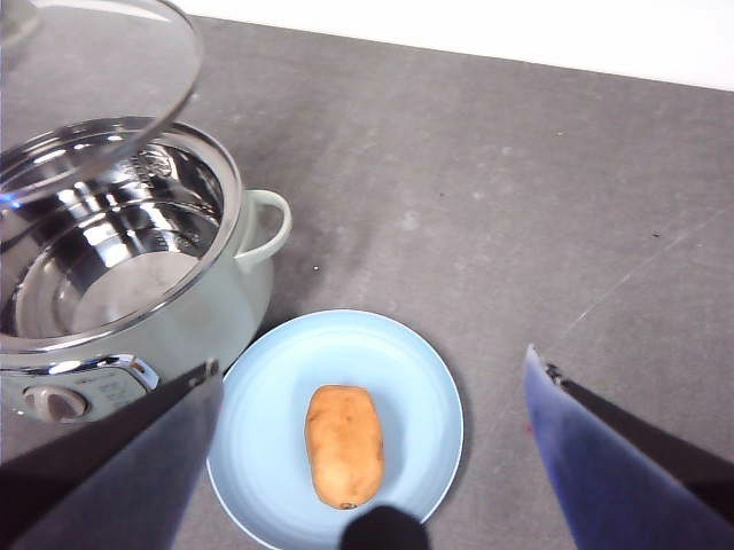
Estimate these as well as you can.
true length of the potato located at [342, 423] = 85 millimeters
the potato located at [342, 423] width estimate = 53 millimeters
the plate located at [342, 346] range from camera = 463 millimeters
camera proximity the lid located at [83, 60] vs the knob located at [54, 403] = The knob
